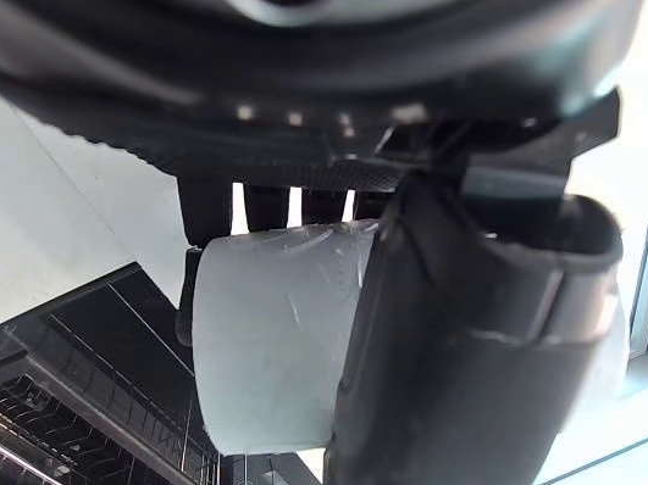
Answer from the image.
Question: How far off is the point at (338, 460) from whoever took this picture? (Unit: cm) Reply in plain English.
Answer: The point at (338, 460) appears at a camera distance of 7.6 cm.

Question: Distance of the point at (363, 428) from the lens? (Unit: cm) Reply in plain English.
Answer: In camera coordinates, the point at (363, 428) has a depth of 6.7 cm.

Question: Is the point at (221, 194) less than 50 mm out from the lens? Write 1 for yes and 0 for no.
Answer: 0

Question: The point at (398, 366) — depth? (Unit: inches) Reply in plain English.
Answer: The point at (398, 366) lies at roughly 2.3 in from the camera.

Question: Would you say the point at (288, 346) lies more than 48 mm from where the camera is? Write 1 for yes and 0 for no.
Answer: 1

